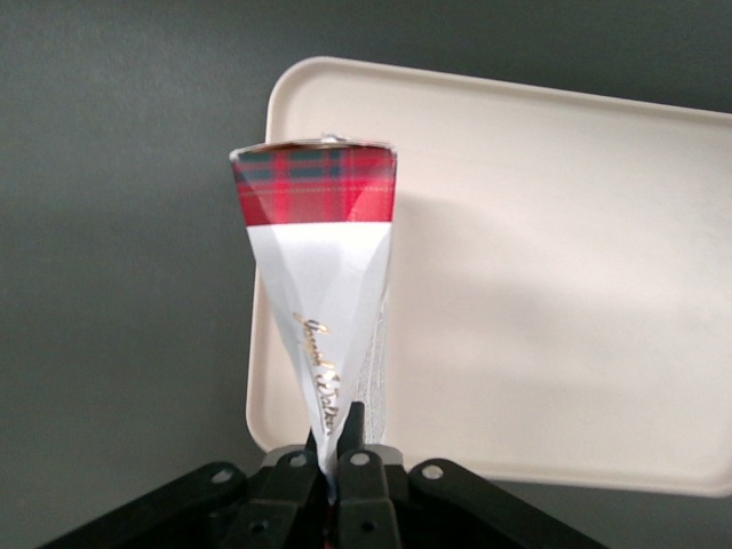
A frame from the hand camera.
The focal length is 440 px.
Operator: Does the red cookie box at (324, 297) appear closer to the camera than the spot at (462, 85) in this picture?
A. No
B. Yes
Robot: B. Yes
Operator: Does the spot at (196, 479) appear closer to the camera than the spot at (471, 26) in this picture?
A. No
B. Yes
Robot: B. Yes
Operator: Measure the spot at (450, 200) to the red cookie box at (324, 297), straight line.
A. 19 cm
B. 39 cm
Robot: A. 19 cm
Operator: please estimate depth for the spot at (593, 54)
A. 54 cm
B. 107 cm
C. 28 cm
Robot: C. 28 cm
